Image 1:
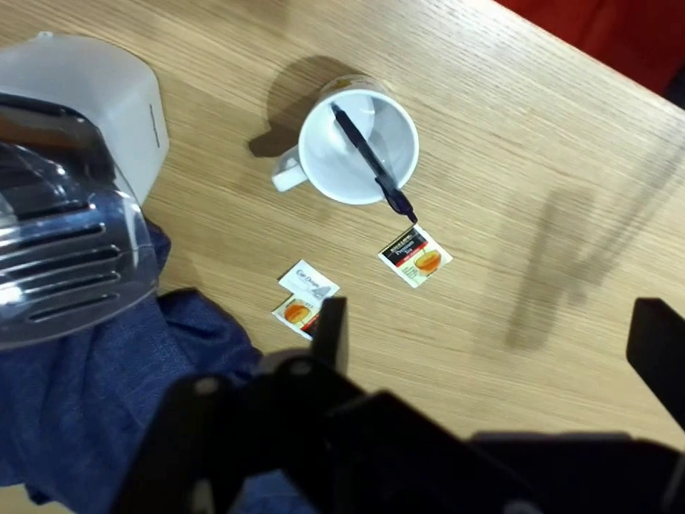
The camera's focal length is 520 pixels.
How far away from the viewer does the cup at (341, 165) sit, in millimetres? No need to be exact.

Approximately 449 millimetres.

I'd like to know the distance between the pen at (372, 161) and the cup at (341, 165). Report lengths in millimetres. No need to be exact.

Approximately 32 millimetres.

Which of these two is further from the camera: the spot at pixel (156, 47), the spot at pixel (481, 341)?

The spot at pixel (481, 341).

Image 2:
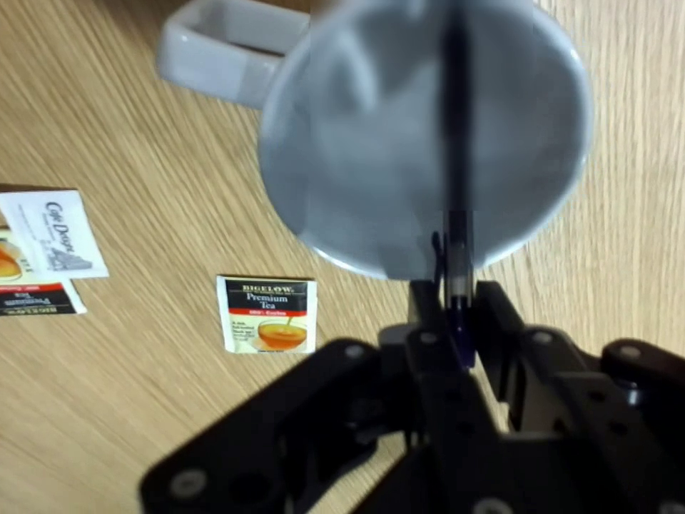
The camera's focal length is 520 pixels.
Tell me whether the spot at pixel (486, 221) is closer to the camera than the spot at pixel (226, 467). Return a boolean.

False

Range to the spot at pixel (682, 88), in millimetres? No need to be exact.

Approximately 216 millimetres.

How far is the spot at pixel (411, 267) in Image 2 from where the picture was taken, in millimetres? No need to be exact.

Approximately 178 millimetres.

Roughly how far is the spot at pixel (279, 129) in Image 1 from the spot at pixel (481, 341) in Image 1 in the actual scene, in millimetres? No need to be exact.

Approximately 354 millimetres.

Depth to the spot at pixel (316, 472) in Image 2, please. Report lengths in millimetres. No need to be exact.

Approximately 105 millimetres.

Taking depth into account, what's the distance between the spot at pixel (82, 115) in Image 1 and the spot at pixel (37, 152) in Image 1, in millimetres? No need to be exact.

Approximately 33 millimetres.

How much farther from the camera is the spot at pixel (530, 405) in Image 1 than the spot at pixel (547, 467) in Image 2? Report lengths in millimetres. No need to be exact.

619 millimetres.

